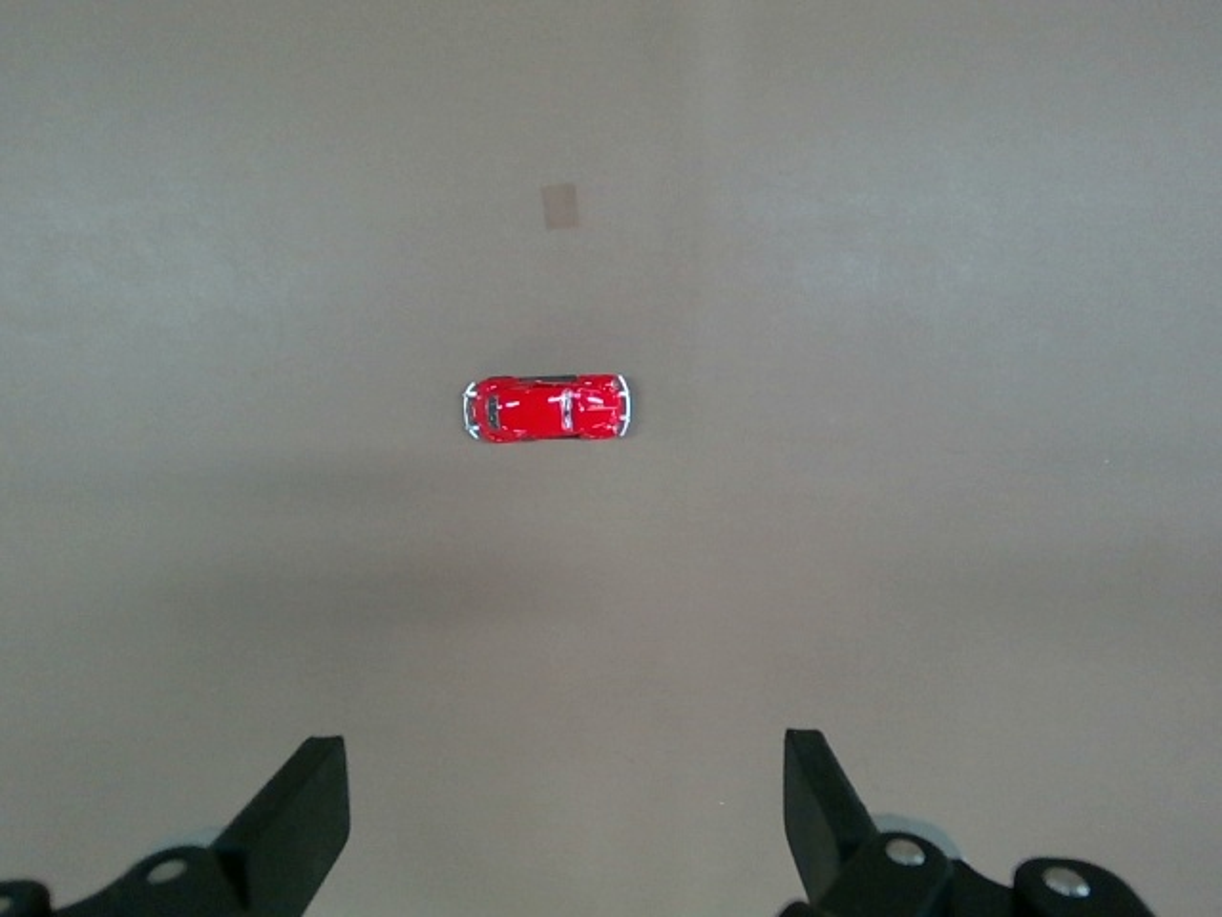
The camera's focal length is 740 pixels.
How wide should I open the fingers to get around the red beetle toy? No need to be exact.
around 4 cm

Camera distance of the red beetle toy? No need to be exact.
around 51 cm

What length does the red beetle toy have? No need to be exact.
around 12 cm

